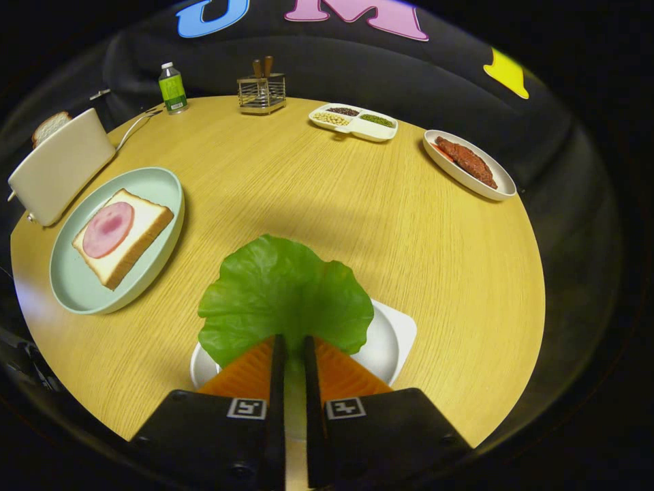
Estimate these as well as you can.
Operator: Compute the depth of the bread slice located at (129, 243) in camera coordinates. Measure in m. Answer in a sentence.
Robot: From where the picture was taken, the bread slice located at (129, 243) is about 0.15 m away.
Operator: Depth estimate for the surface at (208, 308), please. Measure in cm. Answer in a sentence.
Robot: From where the picture was taken, the surface at (208, 308) is about 13 cm away.
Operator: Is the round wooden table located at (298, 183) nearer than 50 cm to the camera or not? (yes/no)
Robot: yes
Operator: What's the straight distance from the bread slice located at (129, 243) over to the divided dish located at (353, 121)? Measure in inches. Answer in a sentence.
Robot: The distance separating the bread slice located at (129, 243) and the divided dish located at (353, 121) is roughly 16 in.
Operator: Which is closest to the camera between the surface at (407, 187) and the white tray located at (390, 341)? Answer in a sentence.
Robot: Of the surface at (407, 187) and the white tray located at (390, 341), nearest the camera position is the white tray located at (390, 341).
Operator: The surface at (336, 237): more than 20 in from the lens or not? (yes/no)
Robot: no
